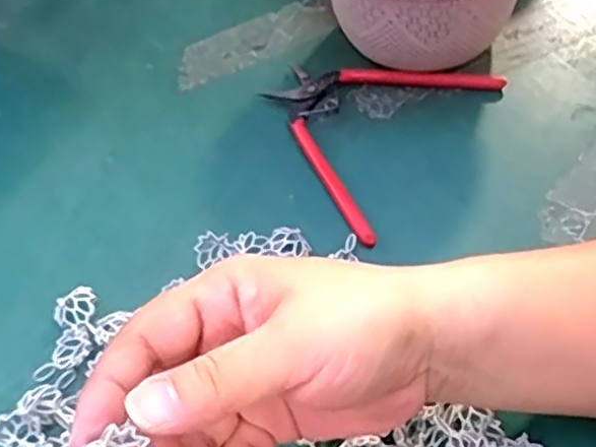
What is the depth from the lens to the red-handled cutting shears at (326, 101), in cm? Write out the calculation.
Edge pixels: (502, 77), (364, 246)
True size parallel to the image plane ≈ 13.7 cm
Apparent size = sqrt((502 - 364)^2 + (246 - 77)^2) = 218 px
Focal length ≈ 680 px
Distance = focal length * true size / apparent size = 680 * 13.7 / 218 = 42.7 cm
